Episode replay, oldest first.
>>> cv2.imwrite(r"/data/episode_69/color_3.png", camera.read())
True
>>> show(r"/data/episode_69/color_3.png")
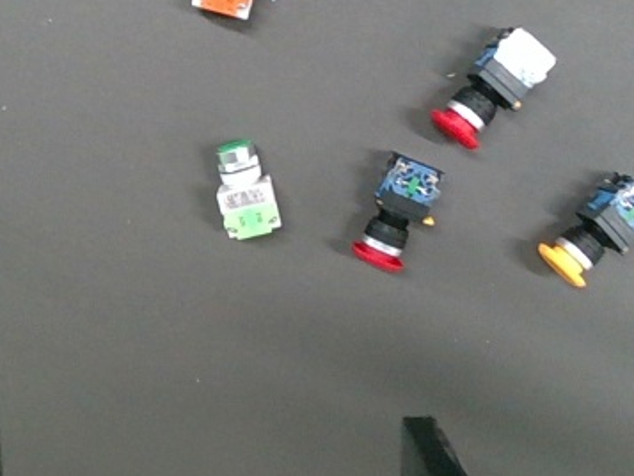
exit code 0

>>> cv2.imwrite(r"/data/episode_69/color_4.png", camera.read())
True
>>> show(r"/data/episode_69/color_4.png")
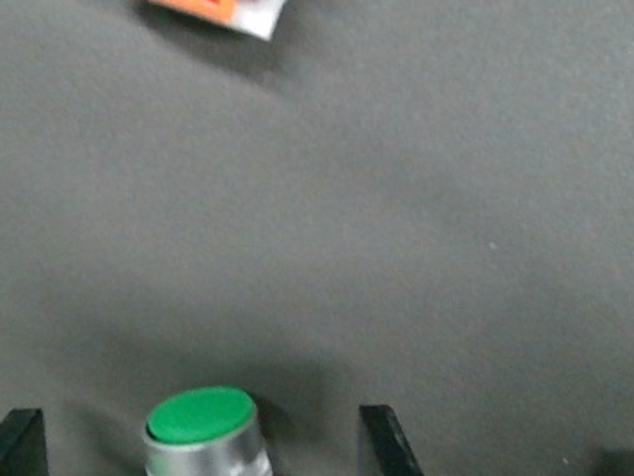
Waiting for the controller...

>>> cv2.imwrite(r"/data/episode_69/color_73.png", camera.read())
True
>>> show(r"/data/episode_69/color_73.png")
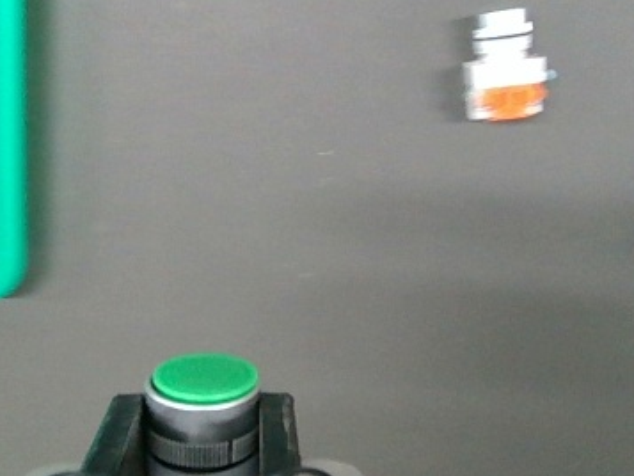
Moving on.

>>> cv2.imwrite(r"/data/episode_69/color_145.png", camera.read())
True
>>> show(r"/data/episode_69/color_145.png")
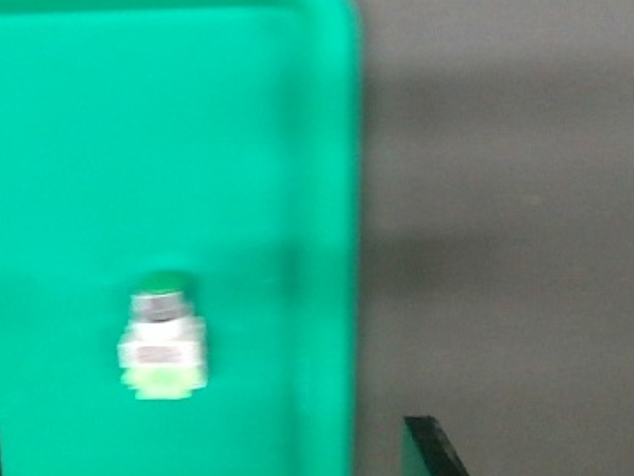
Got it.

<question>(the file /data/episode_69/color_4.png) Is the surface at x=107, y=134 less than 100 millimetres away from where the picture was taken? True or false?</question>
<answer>false</answer>
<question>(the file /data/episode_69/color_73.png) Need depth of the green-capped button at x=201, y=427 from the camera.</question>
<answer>150 millimetres</answer>
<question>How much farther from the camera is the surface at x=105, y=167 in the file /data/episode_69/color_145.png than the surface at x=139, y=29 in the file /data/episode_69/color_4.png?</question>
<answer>194 millimetres</answer>
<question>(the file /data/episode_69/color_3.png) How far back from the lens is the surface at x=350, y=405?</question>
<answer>538 millimetres</answer>
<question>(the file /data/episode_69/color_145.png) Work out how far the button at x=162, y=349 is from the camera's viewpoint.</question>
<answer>353 millimetres</answer>
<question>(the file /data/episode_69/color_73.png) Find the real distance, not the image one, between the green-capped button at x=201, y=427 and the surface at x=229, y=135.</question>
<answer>318 millimetres</answer>
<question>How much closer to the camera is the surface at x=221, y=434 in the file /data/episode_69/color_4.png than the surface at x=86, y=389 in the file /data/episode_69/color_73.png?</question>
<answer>360 millimetres</answer>
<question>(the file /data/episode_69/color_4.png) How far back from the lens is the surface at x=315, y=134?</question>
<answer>157 millimetres</answer>
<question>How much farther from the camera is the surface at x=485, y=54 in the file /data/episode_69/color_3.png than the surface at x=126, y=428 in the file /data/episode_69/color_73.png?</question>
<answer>315 millimetres</answer>
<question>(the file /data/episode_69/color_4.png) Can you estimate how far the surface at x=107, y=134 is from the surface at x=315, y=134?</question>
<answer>48 millimetres</answer>
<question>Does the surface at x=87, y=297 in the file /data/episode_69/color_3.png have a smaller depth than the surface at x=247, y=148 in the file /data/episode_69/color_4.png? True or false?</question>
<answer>false</answer>
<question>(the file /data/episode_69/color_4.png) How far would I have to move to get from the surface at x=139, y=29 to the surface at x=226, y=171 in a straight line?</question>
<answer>38 millimetres</answer>
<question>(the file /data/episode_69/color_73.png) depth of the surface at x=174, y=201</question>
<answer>462 millimetres</answer>
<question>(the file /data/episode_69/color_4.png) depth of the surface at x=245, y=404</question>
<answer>158 millimetres</answer>
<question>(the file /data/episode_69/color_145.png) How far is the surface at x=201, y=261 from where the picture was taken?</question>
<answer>366 millimetres</answer>
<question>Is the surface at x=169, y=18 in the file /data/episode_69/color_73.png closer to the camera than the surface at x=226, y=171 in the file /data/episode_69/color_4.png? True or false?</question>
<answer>false</answer>
